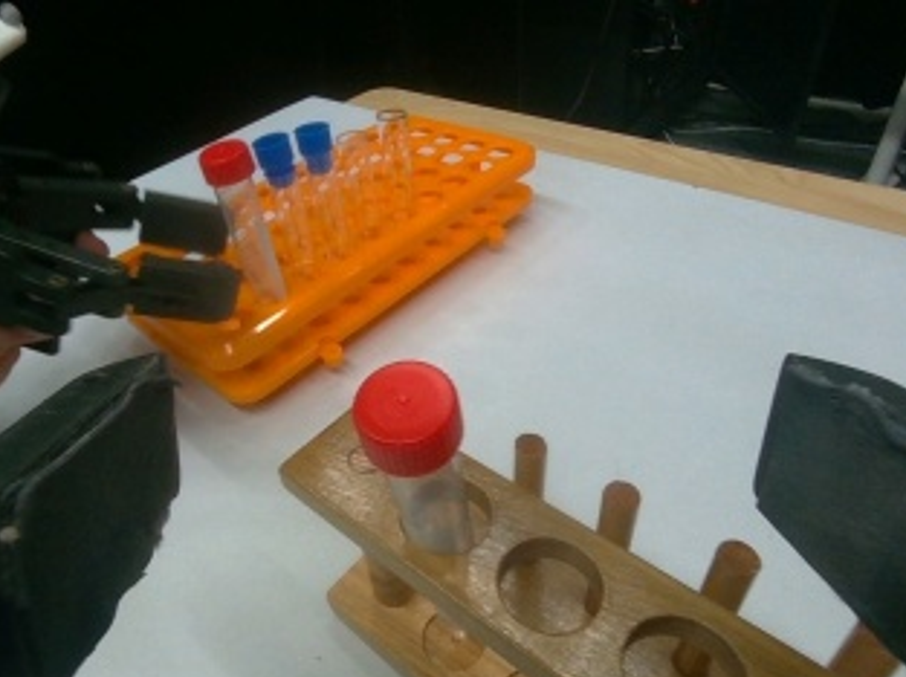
the red cap at (x=403, y=412) width across (centimetres): 2
farther item, the orange rack vs the red cap at (x=403, y=412): orange rack
